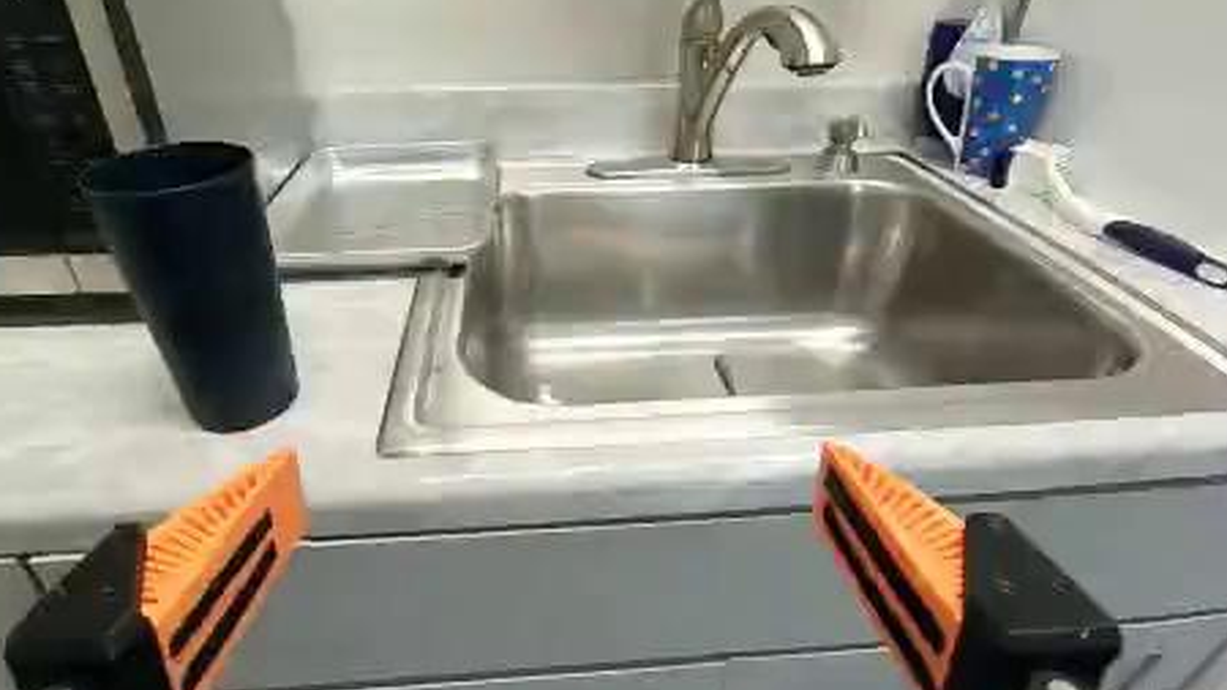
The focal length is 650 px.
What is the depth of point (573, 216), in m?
0.797
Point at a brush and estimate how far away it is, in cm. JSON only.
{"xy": [1132, 230], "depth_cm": 61.8}
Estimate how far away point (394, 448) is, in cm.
40.4
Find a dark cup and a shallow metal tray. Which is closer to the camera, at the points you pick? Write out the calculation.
Dark cup: at (189, 285), depth ≈ 36.2 cm
Shallow metal tray: at (388, 200), depth ≈ 74.7 cm
Compare the depths: 36.2 < 74.7
Closer: dark cup
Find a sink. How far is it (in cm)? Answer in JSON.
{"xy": [805, 293], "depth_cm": 85.5}
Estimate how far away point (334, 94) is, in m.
0.832
